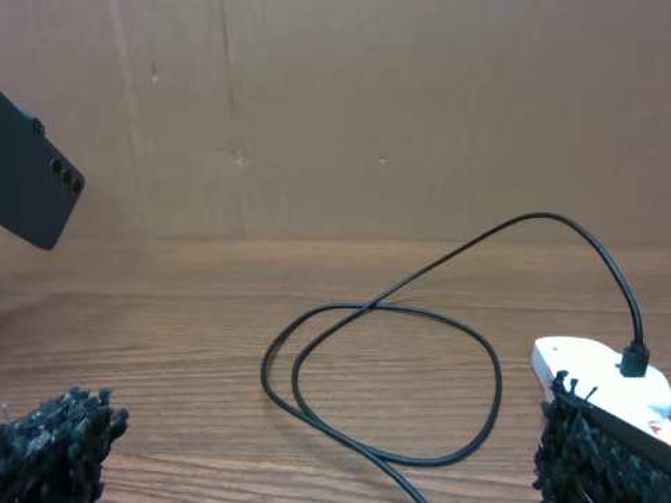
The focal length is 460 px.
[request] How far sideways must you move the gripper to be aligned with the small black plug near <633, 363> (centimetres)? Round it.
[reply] right: 19 centimetres
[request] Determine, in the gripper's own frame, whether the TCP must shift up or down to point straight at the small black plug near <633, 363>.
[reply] down
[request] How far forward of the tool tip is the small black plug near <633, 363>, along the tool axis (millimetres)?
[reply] about 160 millimetres
